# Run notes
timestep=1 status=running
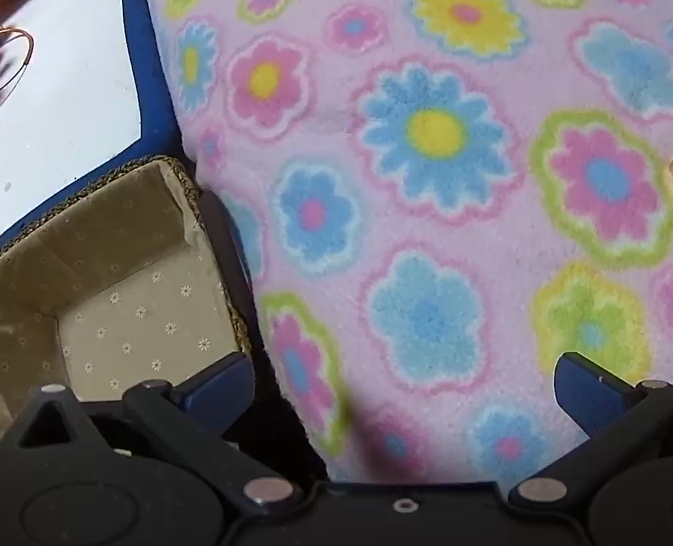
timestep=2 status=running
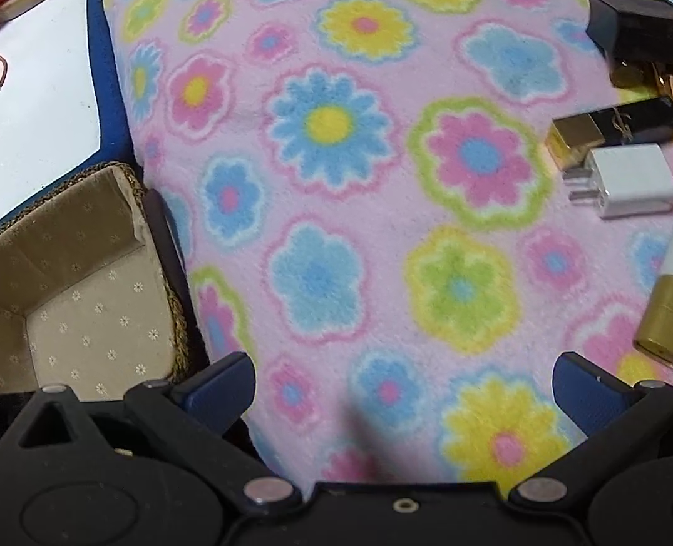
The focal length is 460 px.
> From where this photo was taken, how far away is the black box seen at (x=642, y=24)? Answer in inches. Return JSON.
{"result_in": 7}
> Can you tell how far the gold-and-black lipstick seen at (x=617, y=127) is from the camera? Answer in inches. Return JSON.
{"result_in": 8}
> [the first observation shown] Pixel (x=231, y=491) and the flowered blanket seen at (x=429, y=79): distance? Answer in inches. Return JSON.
{"result_in": 8}
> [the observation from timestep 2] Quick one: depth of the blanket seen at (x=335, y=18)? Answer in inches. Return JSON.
{"result_in": 10}
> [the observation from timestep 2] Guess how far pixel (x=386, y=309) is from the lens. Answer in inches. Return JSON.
{"result_in": 8}
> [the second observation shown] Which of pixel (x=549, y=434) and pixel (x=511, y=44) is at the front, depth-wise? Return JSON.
{"result": "pixel (x=549, y=434)"}
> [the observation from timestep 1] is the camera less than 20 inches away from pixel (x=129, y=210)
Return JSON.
{"result": true}
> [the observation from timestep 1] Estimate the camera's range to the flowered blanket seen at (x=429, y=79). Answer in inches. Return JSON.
{"result_in": 8}
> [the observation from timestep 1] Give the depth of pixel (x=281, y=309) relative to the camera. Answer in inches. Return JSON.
{"result_in": 9}
